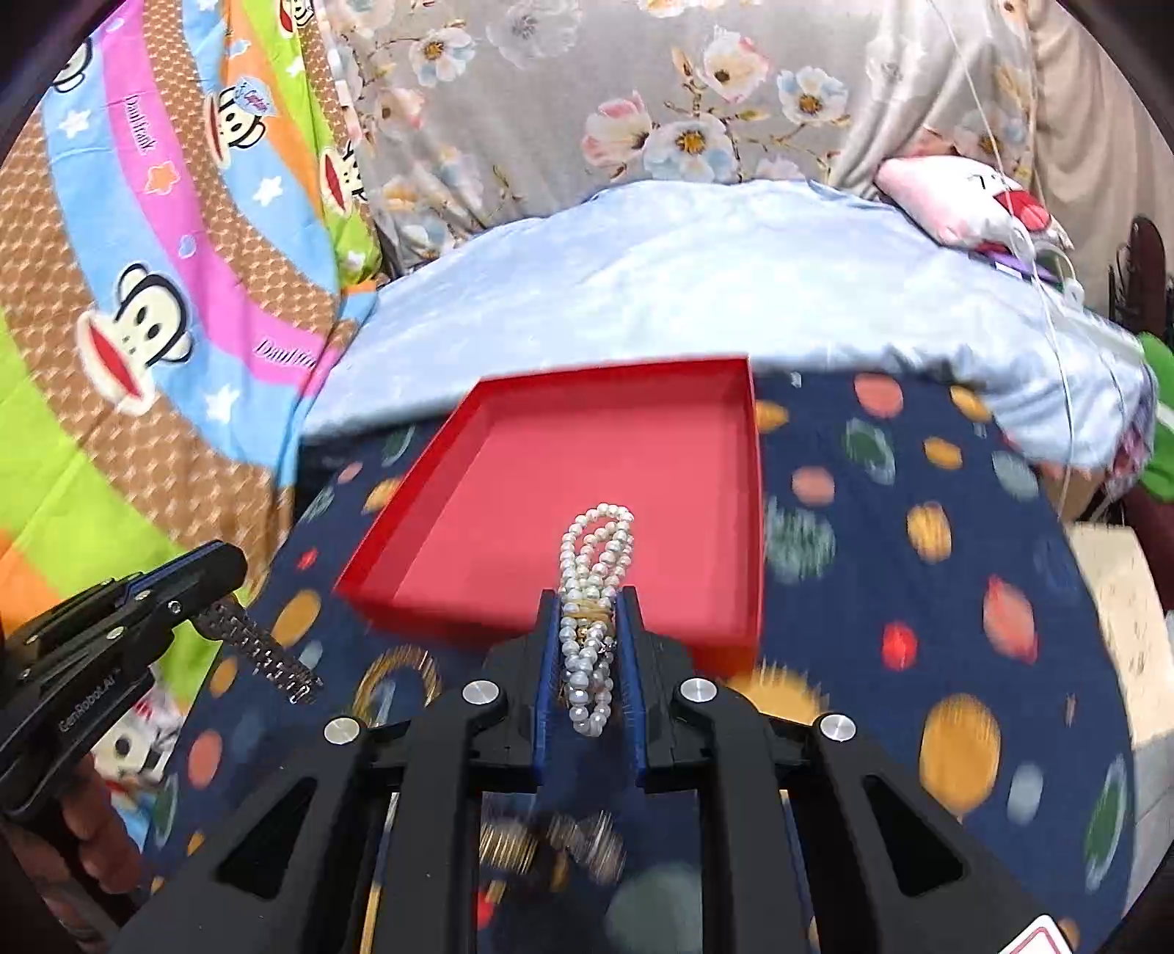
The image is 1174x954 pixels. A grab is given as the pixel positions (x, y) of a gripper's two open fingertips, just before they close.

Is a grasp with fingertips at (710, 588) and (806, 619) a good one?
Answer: Yes

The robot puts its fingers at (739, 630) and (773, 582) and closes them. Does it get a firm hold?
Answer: No

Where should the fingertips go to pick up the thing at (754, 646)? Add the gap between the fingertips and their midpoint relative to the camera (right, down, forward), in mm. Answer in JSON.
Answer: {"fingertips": [[726, 594], [787, 616]], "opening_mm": 33, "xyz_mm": [82, 54, 208]}

